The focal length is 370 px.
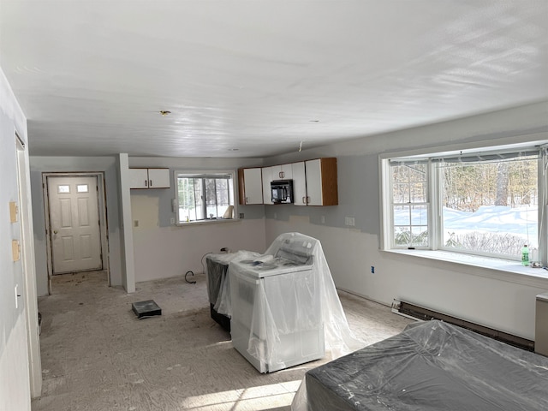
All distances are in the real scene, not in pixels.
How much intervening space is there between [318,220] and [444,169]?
227 centimetres

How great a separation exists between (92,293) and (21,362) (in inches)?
175

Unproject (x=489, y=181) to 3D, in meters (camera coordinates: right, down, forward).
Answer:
(2.44, -0.27, 4.24)

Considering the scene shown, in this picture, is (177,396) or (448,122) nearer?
(177,396)

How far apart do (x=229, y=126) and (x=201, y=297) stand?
303 centimetres

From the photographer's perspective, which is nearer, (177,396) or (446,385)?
(446,385)

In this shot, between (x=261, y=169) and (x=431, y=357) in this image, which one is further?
(x=261, y=169)

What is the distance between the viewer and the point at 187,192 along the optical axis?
7.36m

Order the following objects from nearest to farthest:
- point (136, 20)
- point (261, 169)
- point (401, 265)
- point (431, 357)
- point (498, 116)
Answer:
point (136, 20) < point (431, 357) < point (498, 116) < point (401, 265) < point (261, 169)

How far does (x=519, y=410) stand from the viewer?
5.78 feet

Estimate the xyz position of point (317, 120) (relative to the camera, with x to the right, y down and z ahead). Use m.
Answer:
(0.43, -0.85, 3.73)

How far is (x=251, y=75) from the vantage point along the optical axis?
222cm

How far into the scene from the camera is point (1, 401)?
1.46 m

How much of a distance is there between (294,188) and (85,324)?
370 cm

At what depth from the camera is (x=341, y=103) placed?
3.01 metres

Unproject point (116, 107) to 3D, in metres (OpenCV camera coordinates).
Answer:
(-1.20, -0.75, 2.86)

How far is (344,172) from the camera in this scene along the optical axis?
5.71m

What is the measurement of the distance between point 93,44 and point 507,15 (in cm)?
176

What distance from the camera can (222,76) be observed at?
2.21 meters

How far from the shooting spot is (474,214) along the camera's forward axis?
14.5 feet

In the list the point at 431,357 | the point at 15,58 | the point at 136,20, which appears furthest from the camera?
the point at 431,357

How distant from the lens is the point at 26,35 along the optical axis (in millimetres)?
1552

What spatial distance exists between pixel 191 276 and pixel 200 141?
312 centimetres
